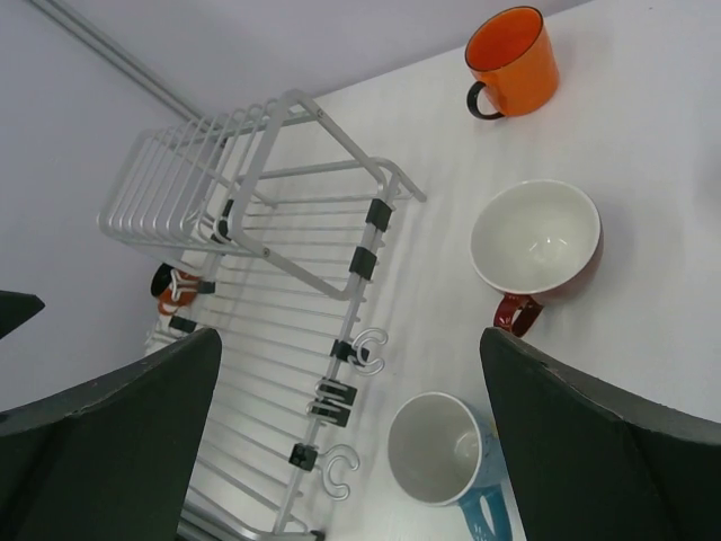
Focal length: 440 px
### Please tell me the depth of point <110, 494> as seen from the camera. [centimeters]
Approximately 8.3 centimetres.

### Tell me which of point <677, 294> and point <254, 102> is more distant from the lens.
Point <254, 102>.

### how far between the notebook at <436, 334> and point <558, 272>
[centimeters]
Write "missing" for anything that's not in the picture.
missing

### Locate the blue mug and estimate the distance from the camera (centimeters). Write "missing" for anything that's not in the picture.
<439, 451>, 39.0 centimetres

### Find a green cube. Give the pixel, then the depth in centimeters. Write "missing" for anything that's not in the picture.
missing

